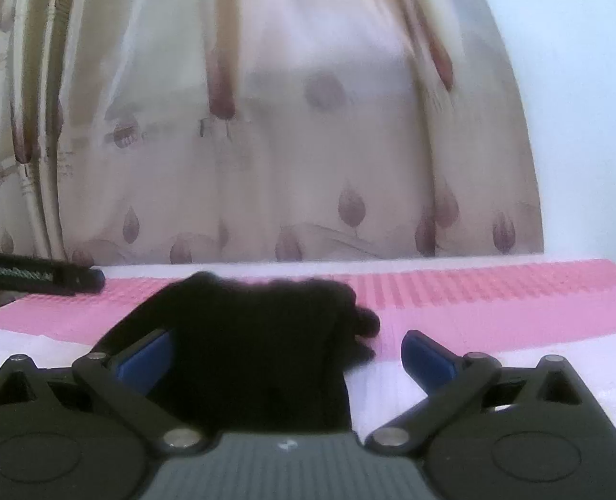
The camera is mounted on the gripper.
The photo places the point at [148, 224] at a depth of 76 cm.
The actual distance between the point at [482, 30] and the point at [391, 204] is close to 41 cm.
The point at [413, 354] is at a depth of 11 cm.
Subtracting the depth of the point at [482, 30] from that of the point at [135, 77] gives 13 cm.
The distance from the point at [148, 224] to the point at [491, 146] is 75 cm.
